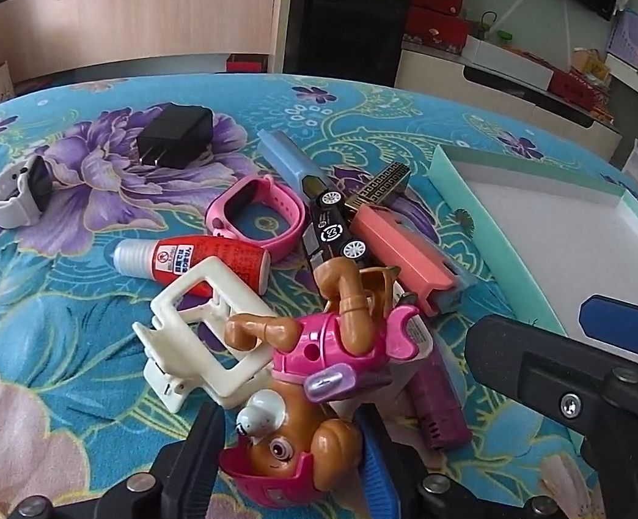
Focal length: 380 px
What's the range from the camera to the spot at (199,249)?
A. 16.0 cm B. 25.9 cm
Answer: A
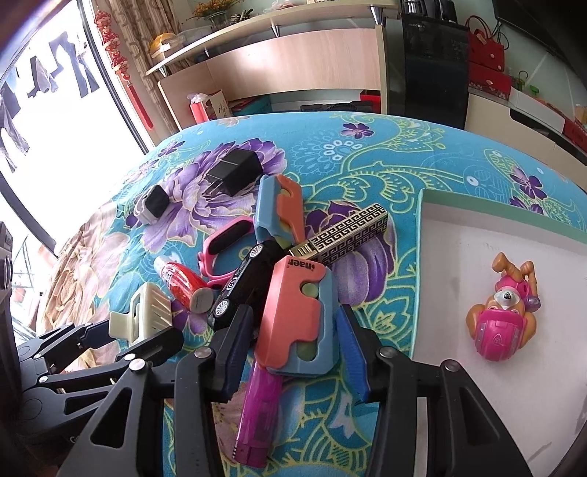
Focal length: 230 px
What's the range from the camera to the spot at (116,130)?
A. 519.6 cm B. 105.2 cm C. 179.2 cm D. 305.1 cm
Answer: B
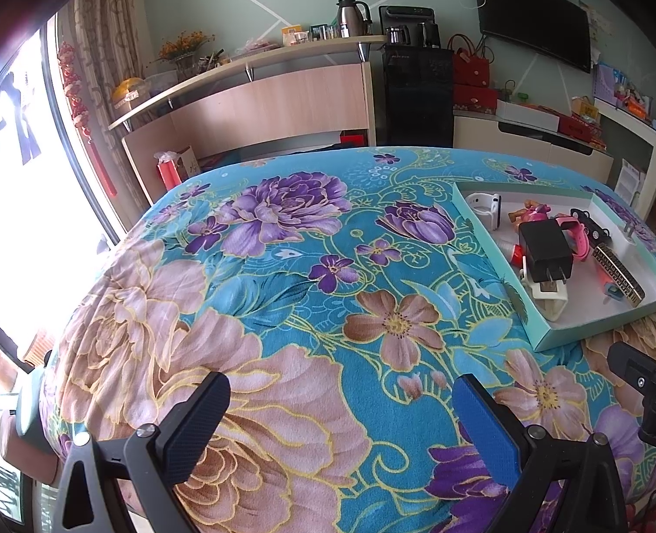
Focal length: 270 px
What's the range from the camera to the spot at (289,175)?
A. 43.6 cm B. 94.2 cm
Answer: A
